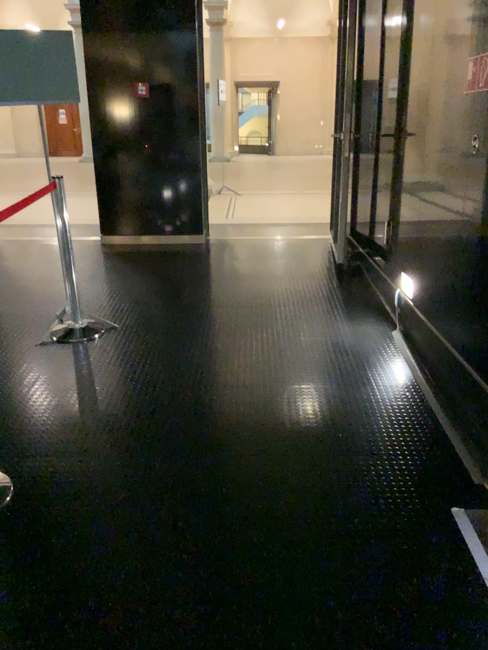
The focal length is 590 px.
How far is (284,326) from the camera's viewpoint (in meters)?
3.97

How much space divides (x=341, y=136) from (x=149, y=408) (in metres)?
2.87

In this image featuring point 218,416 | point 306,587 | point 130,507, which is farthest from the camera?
point 218,416

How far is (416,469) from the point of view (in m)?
2.45

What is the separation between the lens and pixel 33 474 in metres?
2.45

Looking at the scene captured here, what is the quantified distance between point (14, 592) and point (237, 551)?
728 mm

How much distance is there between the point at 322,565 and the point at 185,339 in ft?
6.62

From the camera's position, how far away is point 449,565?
1.96m

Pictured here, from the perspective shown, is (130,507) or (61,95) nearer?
(130,507)

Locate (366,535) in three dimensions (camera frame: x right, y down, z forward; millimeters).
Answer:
(438, 750, 2105)

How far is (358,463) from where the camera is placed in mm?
2506

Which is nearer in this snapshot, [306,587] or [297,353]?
[306,587]

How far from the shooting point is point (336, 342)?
12.0 feet

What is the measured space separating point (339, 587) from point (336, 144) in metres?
3.67

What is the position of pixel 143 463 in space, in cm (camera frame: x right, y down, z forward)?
(-43, 60, 253)

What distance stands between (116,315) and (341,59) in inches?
103

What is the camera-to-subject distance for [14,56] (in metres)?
3.31

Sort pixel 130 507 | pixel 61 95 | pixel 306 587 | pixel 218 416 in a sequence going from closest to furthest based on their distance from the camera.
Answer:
pixel 306 587 < pixel 130 507 < pixel 218 416 < pixel 61 95

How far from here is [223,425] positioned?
2.78 m

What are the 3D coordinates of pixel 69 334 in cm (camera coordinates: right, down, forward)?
(-113, 6, 379)

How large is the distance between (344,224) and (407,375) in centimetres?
196

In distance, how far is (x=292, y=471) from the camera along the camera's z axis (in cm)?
246
